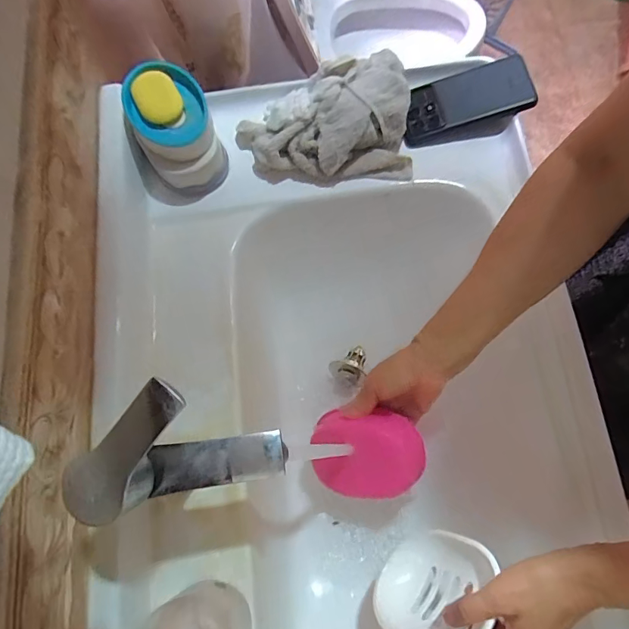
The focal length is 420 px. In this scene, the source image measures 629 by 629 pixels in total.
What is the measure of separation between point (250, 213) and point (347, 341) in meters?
0.210

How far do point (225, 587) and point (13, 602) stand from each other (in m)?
0.166

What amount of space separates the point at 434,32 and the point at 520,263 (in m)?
1.212

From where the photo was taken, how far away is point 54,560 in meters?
0.339

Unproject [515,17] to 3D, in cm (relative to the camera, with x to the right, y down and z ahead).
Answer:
(78.7, -113.5, 169.3)

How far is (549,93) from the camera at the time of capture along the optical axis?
5.661 feet

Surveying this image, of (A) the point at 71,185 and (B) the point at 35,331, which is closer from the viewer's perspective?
(B) the point at 35,331

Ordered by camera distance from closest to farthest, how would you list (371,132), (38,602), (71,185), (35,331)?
(38,602) → (35,331) → (71,185) → (371,132)

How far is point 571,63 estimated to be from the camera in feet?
5.712

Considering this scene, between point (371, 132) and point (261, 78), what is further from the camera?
point (261, 78)

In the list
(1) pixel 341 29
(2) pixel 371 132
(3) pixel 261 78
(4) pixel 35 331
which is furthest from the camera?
(1) pixel 341 29

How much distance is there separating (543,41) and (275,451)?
2.030 meters

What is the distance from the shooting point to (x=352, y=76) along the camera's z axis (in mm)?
535

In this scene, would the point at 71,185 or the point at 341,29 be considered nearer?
the point at 71,185

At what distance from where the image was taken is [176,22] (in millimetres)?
657

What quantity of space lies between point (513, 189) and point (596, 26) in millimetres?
1809

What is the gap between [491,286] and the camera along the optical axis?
37.3 centimetres

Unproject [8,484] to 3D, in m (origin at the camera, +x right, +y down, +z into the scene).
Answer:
(-0.109, 0.063, 0.159)

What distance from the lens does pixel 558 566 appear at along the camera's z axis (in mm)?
298

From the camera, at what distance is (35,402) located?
1.182 feet

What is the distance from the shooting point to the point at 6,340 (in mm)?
350

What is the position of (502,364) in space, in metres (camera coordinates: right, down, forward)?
(0.215, 0.058, 0.457)

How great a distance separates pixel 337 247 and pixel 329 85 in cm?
18.8
